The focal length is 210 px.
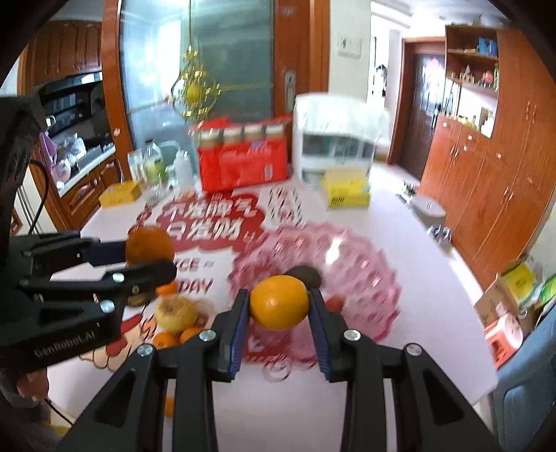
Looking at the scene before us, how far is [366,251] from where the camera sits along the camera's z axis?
0.377 meters

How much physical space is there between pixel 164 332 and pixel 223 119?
0.592 metres

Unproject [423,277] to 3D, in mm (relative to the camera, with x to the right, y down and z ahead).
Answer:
(326, 87, 392)

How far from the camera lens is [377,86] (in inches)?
93.15

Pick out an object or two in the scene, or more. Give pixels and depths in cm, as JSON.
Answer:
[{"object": "avocado", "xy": [307, 274], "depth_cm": 34.8}, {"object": "yellower orange", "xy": [279, 302], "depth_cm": 10.2}]

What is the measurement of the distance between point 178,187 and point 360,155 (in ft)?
2.080

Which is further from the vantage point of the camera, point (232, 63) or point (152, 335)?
point (232, 63)

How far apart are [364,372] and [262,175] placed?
659 millimetres

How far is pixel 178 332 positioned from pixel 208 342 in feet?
0.899

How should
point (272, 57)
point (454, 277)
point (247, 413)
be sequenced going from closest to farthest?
point (247, 413), point (454, 277), point (272, 57)

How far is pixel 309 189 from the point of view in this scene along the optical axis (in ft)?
2.181

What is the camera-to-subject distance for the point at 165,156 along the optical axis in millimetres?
682

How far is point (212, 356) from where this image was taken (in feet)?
0.220

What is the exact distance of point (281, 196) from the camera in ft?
2.068

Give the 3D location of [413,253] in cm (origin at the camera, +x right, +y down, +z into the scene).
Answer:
(33.2, 3.6, 44.8)

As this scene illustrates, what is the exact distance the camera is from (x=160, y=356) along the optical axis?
2.48 inches

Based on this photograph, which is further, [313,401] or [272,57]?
[272,57]

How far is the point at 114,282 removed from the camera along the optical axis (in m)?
0.082
